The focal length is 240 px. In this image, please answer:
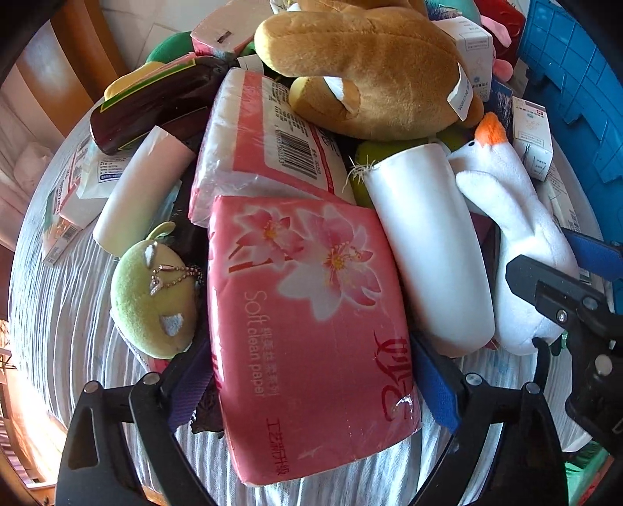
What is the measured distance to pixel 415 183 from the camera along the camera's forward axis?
91mm

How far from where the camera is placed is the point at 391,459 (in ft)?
0.358

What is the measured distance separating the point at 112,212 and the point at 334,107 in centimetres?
16.9

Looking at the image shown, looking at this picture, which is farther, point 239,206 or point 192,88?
point 192,88

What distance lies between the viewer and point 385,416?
7.6cm

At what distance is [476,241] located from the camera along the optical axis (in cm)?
9.3

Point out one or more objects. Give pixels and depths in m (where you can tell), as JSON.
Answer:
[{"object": "pink tissue pack", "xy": [312, 331], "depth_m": 0.081}, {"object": "striped cloth", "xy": [65, 311]}]

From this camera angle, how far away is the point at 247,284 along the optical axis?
7.9 centimetres

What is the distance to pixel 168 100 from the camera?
0.405 ft

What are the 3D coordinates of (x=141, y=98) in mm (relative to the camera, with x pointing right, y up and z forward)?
(-125, 122, 111)

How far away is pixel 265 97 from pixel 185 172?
8.6 centimetres

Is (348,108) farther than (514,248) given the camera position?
Yes

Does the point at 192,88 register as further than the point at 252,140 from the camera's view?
Yes

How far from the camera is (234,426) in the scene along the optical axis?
6.3cm

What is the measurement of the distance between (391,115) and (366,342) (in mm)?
103

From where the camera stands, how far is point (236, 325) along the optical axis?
0.243 ft

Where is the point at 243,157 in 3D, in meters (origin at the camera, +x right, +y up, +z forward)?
(-0.027, 0.042, 0.087)

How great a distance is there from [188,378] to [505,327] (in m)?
0.140
